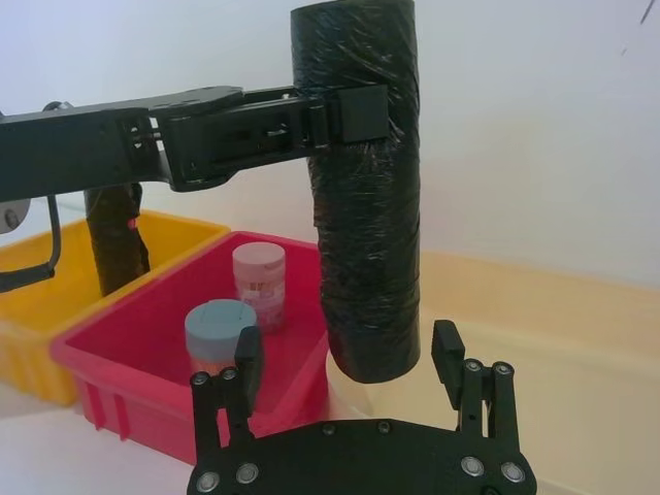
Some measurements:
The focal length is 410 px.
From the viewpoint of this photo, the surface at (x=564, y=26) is 36.2 centimetres away.
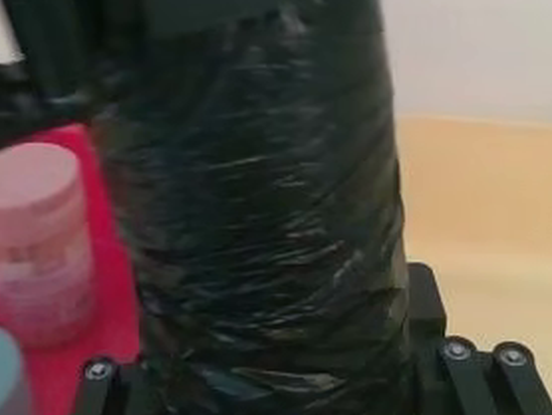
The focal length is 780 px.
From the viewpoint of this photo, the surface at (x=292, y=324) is 11.9 centimetres away.
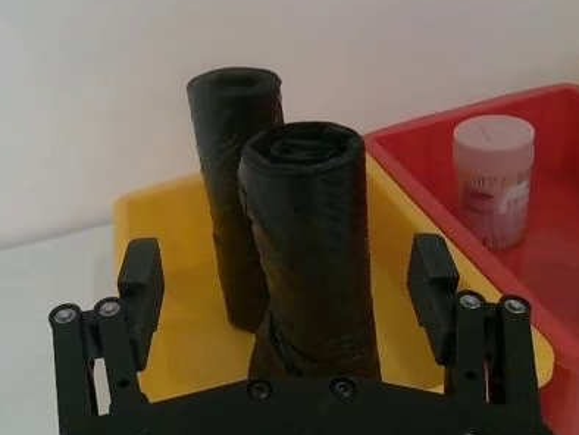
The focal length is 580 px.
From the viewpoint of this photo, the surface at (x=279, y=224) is 20.9 centimetres away.
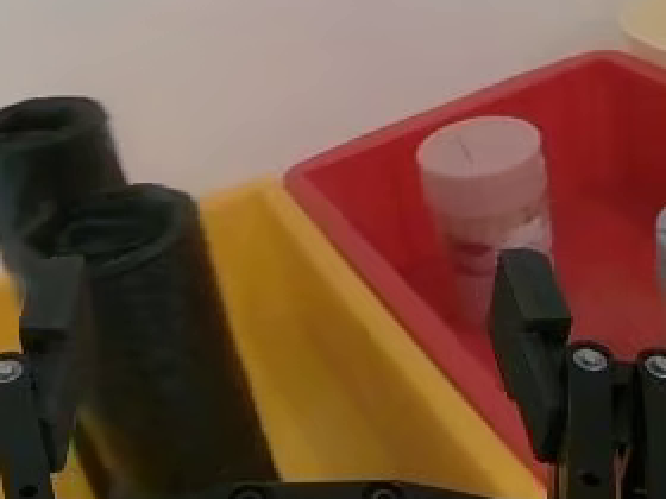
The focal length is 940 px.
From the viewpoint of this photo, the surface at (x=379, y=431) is 36.9 centimetres away.
